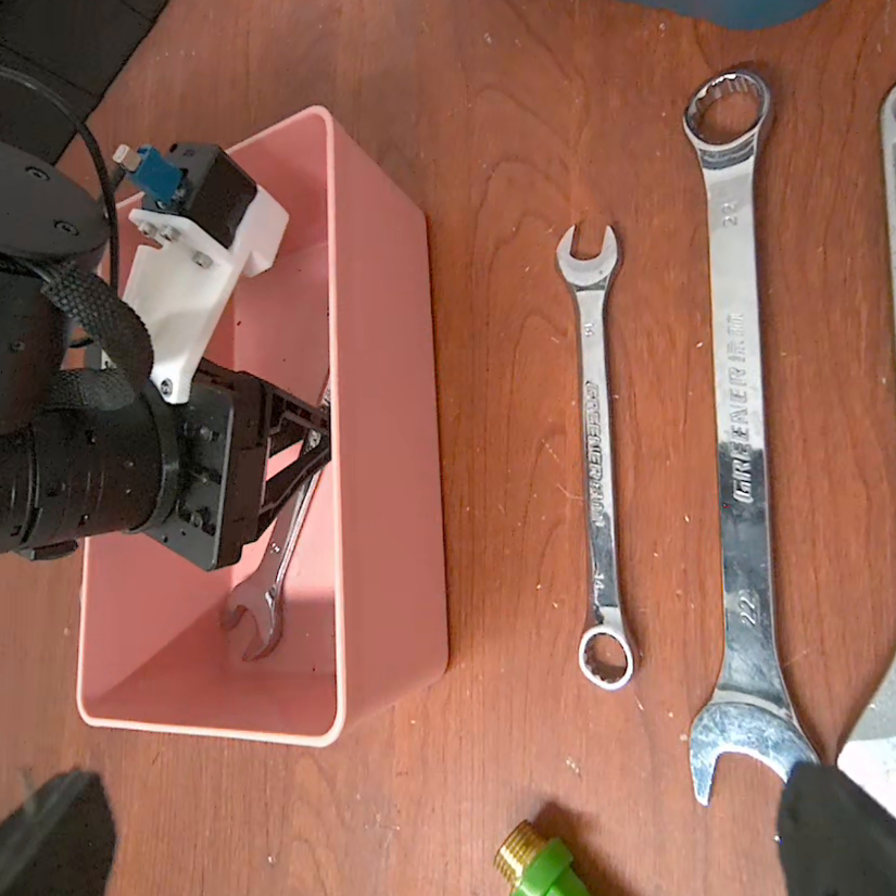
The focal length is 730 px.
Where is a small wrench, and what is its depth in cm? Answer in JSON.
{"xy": [589, 272], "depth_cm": 31.4}
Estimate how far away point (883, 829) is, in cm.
8.2
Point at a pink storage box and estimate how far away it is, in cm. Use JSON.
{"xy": [336, 308], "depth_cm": 27.9}
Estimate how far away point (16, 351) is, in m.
0.196
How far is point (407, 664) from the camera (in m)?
0.296
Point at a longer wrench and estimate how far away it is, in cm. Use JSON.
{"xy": [748, 716], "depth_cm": 25.4}
